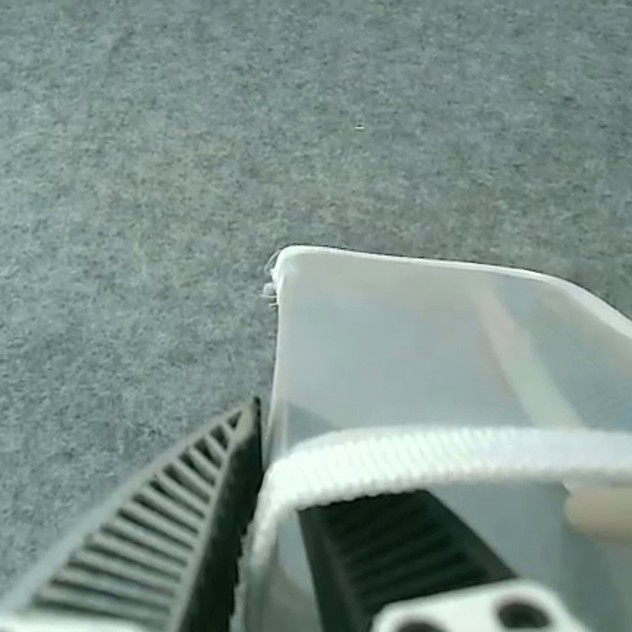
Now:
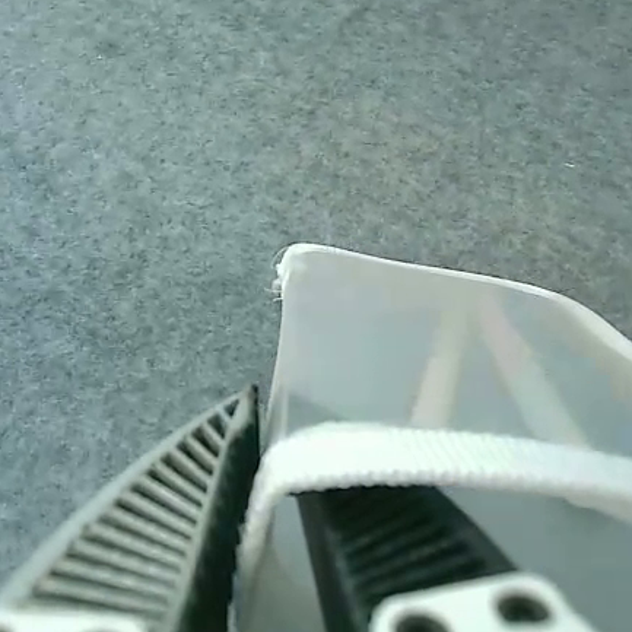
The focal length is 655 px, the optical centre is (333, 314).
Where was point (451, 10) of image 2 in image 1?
[214, 12]
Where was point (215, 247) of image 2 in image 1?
[30, 313]
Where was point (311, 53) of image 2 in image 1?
[85, 92]
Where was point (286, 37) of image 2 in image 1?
[57, 83]
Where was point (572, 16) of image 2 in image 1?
out of view
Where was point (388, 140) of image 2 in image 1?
[181, 155]
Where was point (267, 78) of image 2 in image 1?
[46, 129]
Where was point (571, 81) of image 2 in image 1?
[343, 48]
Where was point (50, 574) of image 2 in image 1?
on the gripper
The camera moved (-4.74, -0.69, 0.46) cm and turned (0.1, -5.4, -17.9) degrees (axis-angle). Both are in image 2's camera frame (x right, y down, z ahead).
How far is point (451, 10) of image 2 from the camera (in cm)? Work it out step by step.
Match in image 1: (214, 12)
Lens distortion: small
With the camera's turn undone = (214, 12) rotated by (-0.1, 5.4, 17.9) degrees = (373, 3)
Shift in x = 373 - 451 = -78 px
Pixels from centre = 373 - 333 = 40 px
Depth = (focal length · move right - pixels from centre · move ahead) / shift = (655 · (-4.74) - 40 · 0.46) / (-78) = (-3104.7 - 18.4) / (-78) = -3123.1 / (-78) = 40.0 cm
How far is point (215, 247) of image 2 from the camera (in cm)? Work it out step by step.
Match in image 1: (30, 313)
Lens distortion: small
With the camera's turn undone = (30, 313) rotated by (-0.1, 5.4, 17.9) degrees = (115, 234)
Shift in x = 115 - 215 = -100 px
Pixels from centre = 115 - 333 = -218 px
Depth = (focal length · move right - pixels from centre · move ahead) / shift = (655 · (-4.74) - (-218) · 0.46) / (-100) = (-3104.7 - (-100.28)) / (-100) = -3004.42 / (-100) = 30.0 cm
